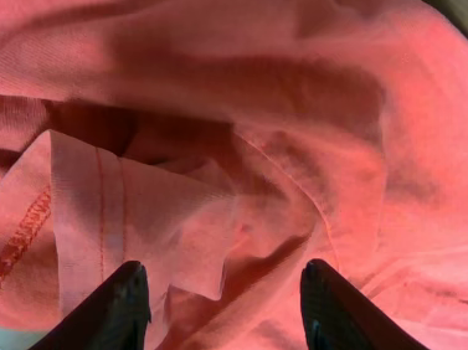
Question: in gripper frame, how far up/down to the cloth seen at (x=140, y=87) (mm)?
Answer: For the arm to point straight at the cloth seen at (x=140, y=87), its up/down shift in the gripper's frame is 26 mm up.

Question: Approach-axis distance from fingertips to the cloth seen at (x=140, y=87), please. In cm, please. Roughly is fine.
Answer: It's 6 cm.

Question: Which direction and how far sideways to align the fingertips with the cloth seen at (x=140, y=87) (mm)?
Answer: 29 mm to the left to line up with the cloth seen at (x=140, y=87).

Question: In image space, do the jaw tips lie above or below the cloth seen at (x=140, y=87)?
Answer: In the photo, the jaw tips are below the cloth seen at (x=140, y=87).

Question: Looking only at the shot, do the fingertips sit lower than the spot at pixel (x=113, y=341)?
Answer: No.

